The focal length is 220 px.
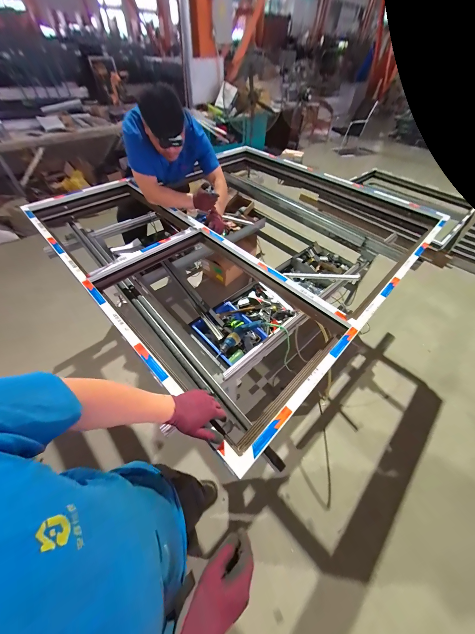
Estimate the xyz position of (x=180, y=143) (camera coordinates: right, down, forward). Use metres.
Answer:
(-0.279, -0.850, 1.080)

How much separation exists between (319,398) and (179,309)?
1.468 m

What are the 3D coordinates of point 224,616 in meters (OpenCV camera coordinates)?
(-0.021, 0.489, 0.360)

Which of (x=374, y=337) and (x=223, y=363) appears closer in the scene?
(x=223, y=363)

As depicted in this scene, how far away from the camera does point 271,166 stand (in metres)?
2.064

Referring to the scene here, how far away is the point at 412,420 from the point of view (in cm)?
143.2

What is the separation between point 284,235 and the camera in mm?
2109

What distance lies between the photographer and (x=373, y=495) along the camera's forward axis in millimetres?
1235

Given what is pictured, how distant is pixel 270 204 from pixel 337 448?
1971 millimetres

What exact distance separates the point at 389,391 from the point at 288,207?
1577 millimetres

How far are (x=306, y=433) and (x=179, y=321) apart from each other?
41.10 inches

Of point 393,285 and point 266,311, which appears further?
point 266,311

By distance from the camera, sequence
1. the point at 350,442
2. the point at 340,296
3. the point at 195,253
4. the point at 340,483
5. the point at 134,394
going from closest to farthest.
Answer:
the point at 134,394, the point at 340,483, the point at 350,442, the point at 195,253, the point at 340,296

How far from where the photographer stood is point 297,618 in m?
0.973

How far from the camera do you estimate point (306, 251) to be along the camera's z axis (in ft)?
5.795

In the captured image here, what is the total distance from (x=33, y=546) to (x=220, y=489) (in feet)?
4.240

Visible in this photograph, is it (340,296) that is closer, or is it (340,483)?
(340,483)

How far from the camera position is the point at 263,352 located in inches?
40.60

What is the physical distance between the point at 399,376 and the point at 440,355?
2.697 ft

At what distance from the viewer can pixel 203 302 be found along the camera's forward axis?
1.231 m

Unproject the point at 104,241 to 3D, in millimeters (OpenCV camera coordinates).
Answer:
(-981, -557, 1630)

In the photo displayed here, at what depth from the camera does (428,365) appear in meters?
1.968

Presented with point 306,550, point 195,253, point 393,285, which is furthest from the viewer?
point 195,253
